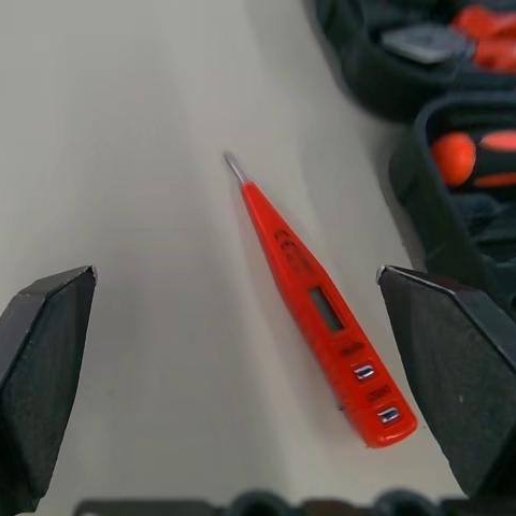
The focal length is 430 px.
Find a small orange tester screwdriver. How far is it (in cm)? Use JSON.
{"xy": [374, 405], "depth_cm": 14.2}
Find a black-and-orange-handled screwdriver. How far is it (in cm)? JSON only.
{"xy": [479, 158], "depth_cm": 18.5}
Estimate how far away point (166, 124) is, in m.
0.204
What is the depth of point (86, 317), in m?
0.098
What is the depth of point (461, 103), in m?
0.194
